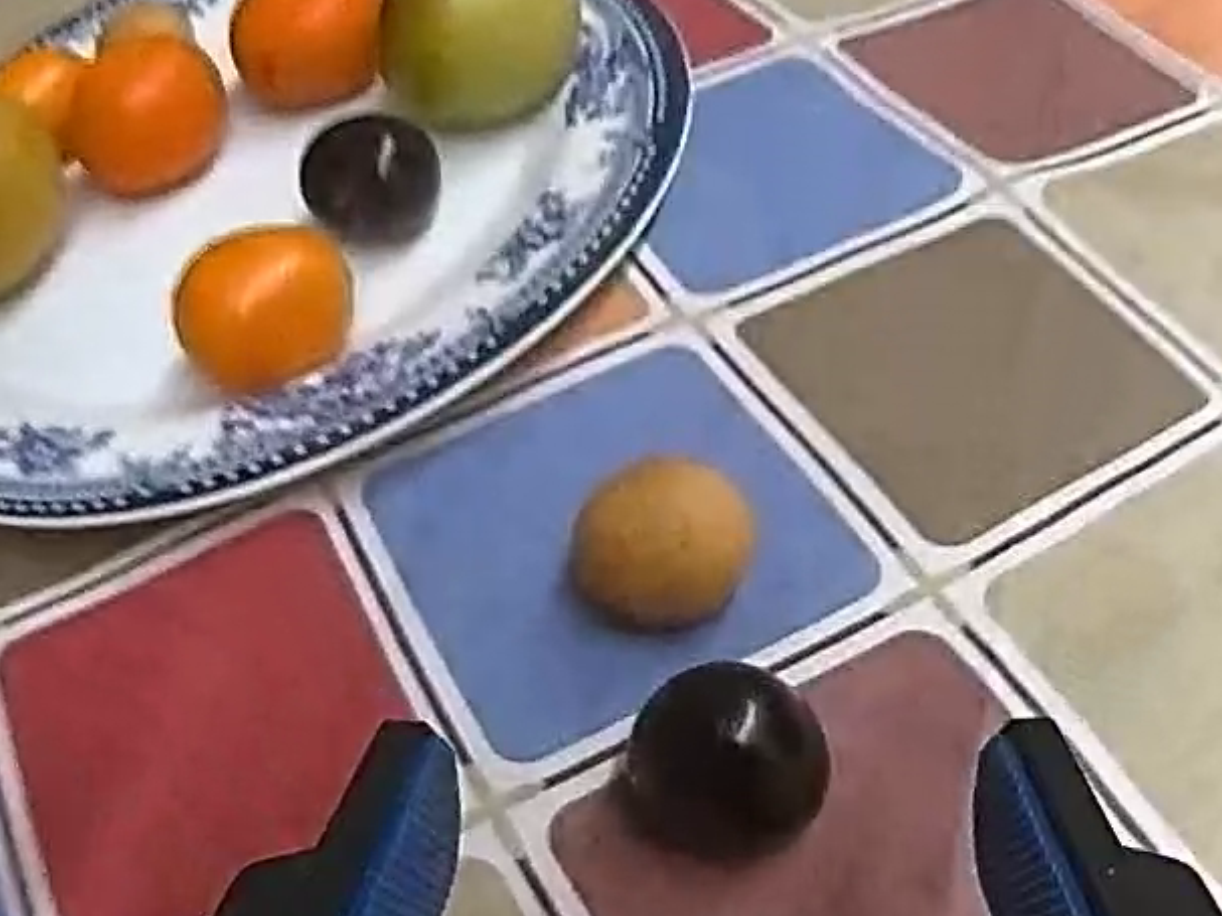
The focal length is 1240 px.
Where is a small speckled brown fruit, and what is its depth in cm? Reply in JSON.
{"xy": [669, 532], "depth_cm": 18.1}
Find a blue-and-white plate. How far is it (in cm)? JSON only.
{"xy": [53, 403], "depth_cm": 22.7}
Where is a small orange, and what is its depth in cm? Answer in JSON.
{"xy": [266, 294], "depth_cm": 21.6}
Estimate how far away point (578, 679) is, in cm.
18.8
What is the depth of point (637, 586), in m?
0.183
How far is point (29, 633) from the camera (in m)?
0.197
